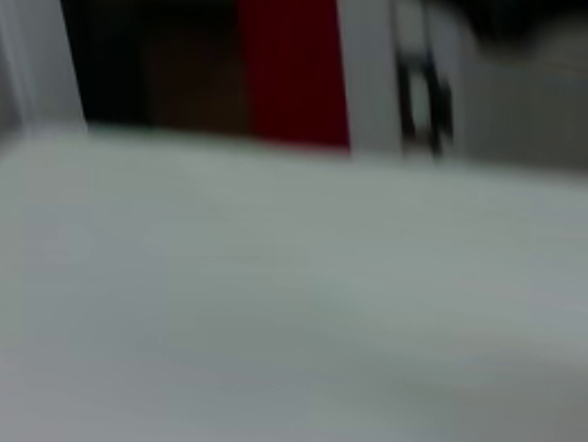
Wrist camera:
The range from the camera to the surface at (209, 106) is 242.8 cm.
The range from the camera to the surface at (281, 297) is 72.8 cm.
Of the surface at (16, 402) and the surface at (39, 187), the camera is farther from the surface at (39, 187).
